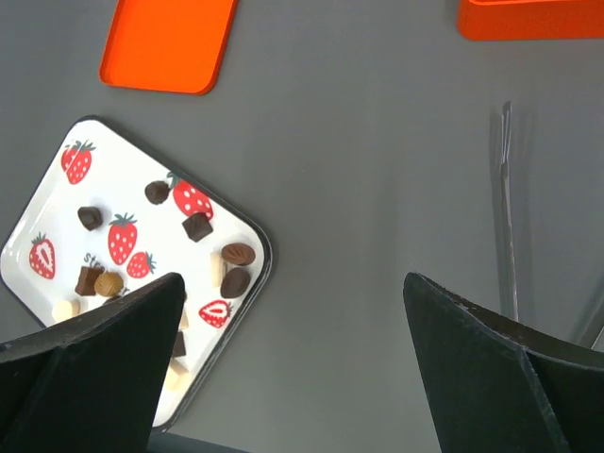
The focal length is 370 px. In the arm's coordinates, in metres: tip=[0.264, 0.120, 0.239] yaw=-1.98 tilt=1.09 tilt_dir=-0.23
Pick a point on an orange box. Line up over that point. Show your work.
Orange box: pixel (485, 19)
Spot straight below the gripper: (370, 292)
Gap right in the image ≈ 0.116 m
Gap up in the image ≈ 0.240 m
Image right, in the arm's axes = (cos(yaw), sin(yaw)) = (cos(-1.98), sin(-1.98)) = (-0.398, -0.917)
Image up, in the arm's axes = (-sin(yaw), cos(yaw)) = (0.917, -0.398)
Move = gap right * image right + gap up * image up = 0.116 * (-0.398, -0.917) + 0.240 * (0.917, -0.398) = (0.174, -0.202) m
Goal = tip + move = (0.264, 0.120) + (0.174, -0.202) = (0.438, -0.082) m
Length of the move = sqrt(0.174^2 + (-0.202)^2) = 0.267 m
Already lined up (within 0.02 m)? 0.267 >= 0.02, so no
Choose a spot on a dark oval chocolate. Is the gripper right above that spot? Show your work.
Dark oval chocolate: pixel (236, 282)
Spot straight below the gripper: (370, 292)
Gap right in the image ≈ -0.136 m
Gap up in the image ≈ 0.010 m
Image right, in the arm's axes = (cos(yaw), sin(yaw)) = (cos(-1.98), sin(-1.98)) = (-0.398, -0.917)
Image up, in the arm's axes = (-sin(yaw), cos(yaw)) = (0.917, -0.398)
Move = gap right * image right + gap up * image up = -0.136 * (-0.398, -0.917) + 0.010 * (0.917, -0.398) = (0.063, 0.121) m
Goal = tip + move = (0.264, 0.120) + (0.063, 0.121) = (0.327, 0.241) m
Length of the move = sqrt(0.063^2 + 0.121^2) = 0.136 m
Lined up (within 0.02 m)? 0.136 >= 0.02, so no
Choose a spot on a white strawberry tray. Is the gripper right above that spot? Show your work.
White strawberry tray: pixel (99, 170)
Spot straight below the gripper: (370, 292)
Gap right in the image ≈ -0.349 m
Gap up in the image ≈ 0.158 m
Image right, in the arm's axes = (cos(yaw), sin(yaw)) = (cos(-1.98), sin(-1.98)) = (-0.398, -0.917)
Image up, in the arm's axes = (-sin(yaw), cos(yaw)) = (0.917, -0.398)
Move = gap right * image right + gap up * image up = -0.349 * (-0.398, -0.917) + 0.158 * (0.917, -0.398) = (0.284, 0.257) m
Goal = tip + move = (0.264, 0.120) + (0.284, 0.257) = (0.548, 0.377) m
Length of the move = sqrt(0.284^2 + 0.257^2) = 0.383 m
Lined up (within 0.02 m)? 0.383 >= 0.02, so no
